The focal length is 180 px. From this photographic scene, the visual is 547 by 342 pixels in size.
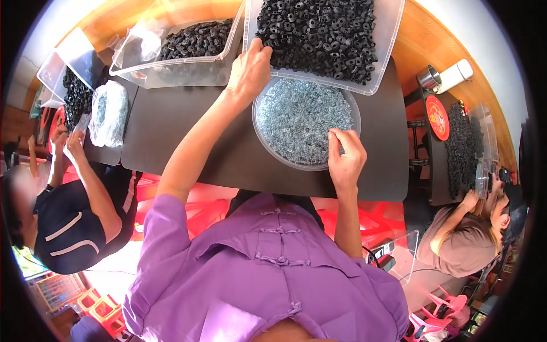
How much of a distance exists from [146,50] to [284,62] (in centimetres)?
44.6

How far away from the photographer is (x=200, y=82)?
37.0 centimetres

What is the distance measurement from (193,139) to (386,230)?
0.91 metres

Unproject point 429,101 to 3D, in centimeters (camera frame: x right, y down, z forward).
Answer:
(61.5, -22.8, 40.2)

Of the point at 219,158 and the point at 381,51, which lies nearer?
the point at 381,51

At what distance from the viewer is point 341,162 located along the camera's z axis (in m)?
0.29

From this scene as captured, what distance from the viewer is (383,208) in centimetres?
91.7

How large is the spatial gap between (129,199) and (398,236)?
4.214 feet

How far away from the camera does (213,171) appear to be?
43.4cm

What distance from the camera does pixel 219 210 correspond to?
0.92 metres

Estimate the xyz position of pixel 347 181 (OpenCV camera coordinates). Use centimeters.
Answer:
(14.5, 3.3, 28.7)

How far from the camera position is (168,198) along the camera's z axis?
0.24m

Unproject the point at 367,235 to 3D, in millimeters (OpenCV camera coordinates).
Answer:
(481, 343, 677)

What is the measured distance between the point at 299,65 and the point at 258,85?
12.5 cm

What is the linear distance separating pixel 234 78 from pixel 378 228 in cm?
89.7

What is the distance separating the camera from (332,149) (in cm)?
30.3

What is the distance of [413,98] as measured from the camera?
1.498 ft

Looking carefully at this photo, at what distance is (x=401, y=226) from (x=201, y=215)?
106.3cm

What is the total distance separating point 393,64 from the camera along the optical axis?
0.40 meters
